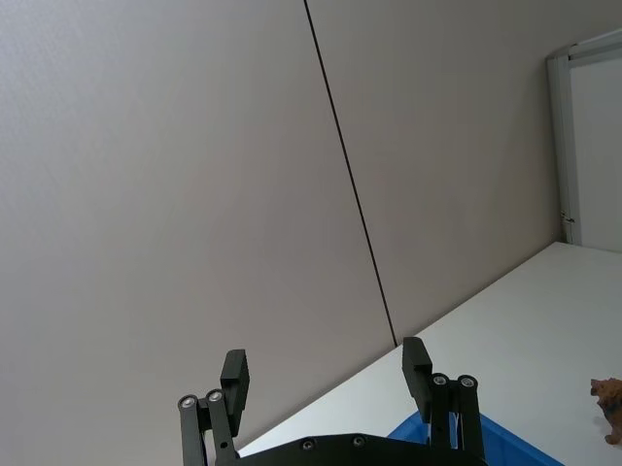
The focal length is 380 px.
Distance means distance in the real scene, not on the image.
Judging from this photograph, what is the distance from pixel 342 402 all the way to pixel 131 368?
10.73 inches

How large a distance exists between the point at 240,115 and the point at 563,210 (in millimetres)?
628

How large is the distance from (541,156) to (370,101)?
38.4 cm

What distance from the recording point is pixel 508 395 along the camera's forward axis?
46.4 centimetres

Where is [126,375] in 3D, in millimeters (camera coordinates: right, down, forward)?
(-206, 164, 421)

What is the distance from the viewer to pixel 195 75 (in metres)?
0.419

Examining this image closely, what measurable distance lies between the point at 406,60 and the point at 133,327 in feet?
1.629

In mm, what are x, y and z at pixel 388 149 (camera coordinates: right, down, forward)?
(108, -112, 548)

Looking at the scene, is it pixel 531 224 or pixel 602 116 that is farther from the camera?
pixel 531 224

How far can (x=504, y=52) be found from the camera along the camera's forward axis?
624 mm

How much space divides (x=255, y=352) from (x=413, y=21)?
19.89 inches

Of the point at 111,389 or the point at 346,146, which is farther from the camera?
the point at 346,146

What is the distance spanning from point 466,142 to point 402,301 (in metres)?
0.274

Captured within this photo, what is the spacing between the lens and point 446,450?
11.8 cm

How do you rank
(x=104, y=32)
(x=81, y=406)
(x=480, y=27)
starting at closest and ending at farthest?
(x=104, y=32), (x=81, y=406), (x=480, y=27)

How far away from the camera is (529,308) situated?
1.979ft

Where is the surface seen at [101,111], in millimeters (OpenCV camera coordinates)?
(-212, -117, 381)

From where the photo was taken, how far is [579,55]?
607mm

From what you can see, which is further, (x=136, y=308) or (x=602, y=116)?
(x=602, y=116)

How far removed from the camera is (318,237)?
51.3cm

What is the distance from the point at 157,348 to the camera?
17.10 inches

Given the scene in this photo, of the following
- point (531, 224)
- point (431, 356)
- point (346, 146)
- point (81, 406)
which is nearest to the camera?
point (81, 406)

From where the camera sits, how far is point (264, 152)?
46.6 cm
